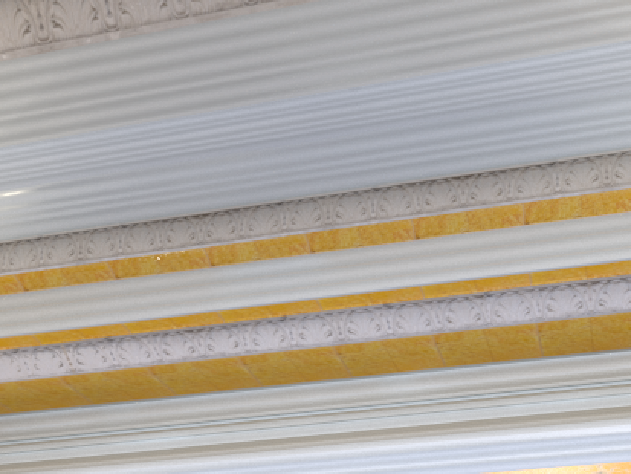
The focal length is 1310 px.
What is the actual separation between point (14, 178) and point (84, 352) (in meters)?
0.83

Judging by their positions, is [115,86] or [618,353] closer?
[115,86]

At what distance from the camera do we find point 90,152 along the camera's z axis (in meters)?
5.58

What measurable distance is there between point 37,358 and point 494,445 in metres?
2.12

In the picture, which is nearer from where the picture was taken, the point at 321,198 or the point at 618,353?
the point at 321,198

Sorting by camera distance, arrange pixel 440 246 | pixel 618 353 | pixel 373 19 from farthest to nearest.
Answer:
pixel 618 353 > pixel 440 246 > pixel 373 19

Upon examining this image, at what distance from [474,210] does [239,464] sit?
156 centimetres

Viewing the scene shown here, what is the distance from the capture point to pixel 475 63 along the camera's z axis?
5128 millimetres

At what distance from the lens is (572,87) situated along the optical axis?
5.25 metres

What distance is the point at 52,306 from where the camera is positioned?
587 centimetres

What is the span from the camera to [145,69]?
5357 millimetres

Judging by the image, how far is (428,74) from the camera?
517 centimetres

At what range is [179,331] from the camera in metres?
5.86

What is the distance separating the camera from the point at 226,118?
5.39 m

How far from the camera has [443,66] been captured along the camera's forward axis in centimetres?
515

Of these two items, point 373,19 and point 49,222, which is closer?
point 373,19

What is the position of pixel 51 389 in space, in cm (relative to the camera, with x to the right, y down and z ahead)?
(-127, 71, 626)

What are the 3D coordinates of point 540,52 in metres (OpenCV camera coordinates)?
(0.80, -0.63, 5.08)

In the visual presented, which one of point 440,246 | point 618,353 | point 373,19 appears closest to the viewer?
point 373,19

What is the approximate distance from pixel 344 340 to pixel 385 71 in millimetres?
1205

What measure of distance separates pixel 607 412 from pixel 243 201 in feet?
5.86

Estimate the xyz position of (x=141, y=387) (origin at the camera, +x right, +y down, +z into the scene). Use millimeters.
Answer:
(-834, 706, 6281)

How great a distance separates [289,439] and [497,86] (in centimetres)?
181
